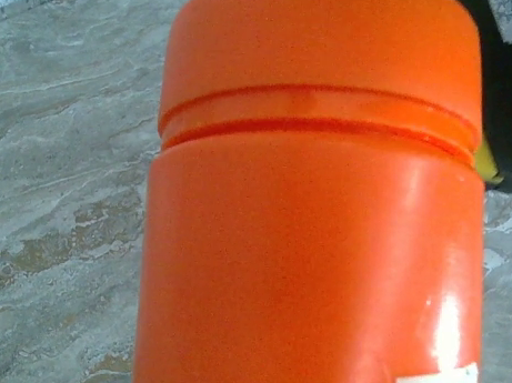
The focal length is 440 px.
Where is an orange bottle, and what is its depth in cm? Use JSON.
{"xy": [304, 254], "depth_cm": 5.0}
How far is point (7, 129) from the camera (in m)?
0.338
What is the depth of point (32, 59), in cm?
38.8
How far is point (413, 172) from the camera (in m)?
0.052
